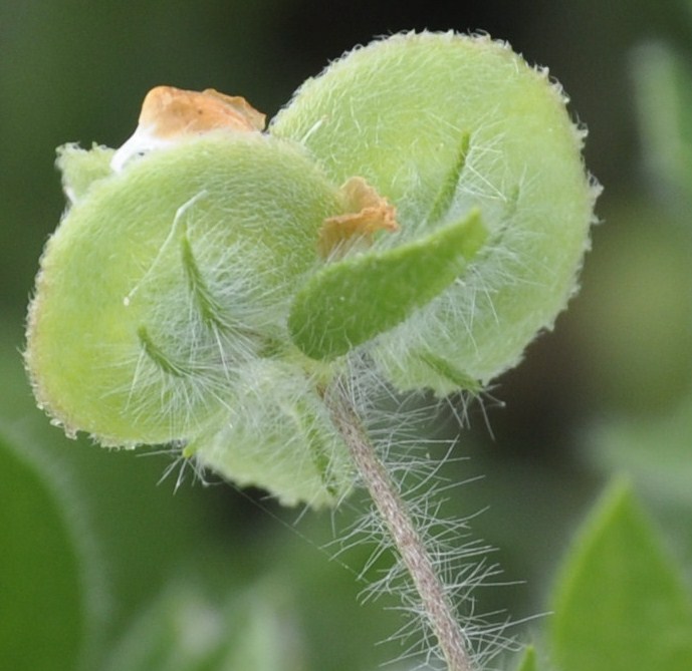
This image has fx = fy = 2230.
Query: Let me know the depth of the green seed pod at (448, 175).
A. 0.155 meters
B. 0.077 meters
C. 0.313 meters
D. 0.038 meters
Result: B
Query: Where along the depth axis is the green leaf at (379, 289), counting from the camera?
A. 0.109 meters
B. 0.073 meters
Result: B
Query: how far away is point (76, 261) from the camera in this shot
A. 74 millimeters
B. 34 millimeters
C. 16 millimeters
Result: A
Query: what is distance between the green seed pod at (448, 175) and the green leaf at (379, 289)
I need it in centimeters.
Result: 0.6 centimeters
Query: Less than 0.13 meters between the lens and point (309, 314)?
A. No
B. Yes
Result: B
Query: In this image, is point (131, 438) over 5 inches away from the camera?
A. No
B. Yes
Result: A
